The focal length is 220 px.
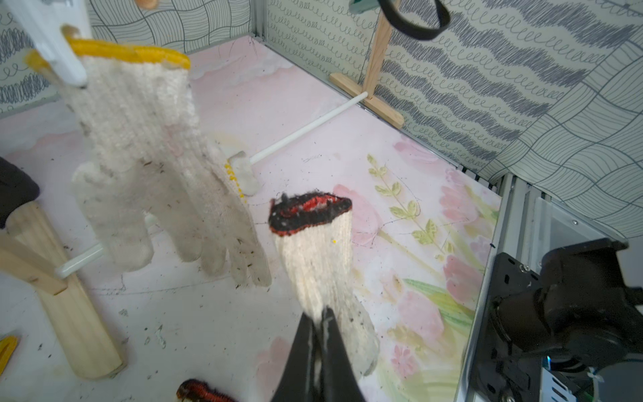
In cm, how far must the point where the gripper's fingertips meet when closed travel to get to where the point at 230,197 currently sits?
10.5

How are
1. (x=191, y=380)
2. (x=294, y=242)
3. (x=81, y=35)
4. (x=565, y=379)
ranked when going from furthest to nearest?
(x=565, y=379) > (x=191, y=380) > (x=81, y=35) > (x=294, y=242)

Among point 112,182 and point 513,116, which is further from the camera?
point 513,116

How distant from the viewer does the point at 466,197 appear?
0.425 meters

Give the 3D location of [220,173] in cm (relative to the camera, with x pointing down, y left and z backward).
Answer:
(-1.4, 6.6, -15.3)

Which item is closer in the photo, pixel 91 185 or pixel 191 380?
pixel 91 185

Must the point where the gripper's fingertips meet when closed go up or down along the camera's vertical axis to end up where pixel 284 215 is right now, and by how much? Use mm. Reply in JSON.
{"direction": "up", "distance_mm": 43}

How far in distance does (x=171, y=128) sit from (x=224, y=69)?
1.496ft

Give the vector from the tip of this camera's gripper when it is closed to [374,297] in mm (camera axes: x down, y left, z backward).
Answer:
(76, -76, -202)

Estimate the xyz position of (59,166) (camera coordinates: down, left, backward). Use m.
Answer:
(-0.038, 0.362, -0.316)

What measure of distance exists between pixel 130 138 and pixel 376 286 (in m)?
0.297

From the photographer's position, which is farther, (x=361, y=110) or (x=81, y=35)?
(x=361, y=110)

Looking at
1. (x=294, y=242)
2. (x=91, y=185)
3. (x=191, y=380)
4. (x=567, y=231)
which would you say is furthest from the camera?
(x=567, y=231)

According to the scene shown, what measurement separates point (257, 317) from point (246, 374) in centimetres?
4.9

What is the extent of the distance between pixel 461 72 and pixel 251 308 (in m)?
0.528

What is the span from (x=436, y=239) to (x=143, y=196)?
1.254ft

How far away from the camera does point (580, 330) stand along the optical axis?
197 mm

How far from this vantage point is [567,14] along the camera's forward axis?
0.323 m

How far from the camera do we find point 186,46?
0.531 meters

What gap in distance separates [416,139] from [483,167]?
0.533ft

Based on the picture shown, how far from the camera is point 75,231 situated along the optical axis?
0.905 ft

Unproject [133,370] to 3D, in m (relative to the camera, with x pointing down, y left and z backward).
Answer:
(0.159, 0.178, -0.219)

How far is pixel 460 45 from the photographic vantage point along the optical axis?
1.359ft

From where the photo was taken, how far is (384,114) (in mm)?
524

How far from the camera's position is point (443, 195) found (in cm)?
41.8

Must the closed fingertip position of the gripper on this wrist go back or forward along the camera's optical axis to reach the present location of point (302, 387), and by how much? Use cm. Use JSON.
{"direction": "back", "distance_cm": 3.6}

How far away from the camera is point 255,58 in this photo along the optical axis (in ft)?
1.805
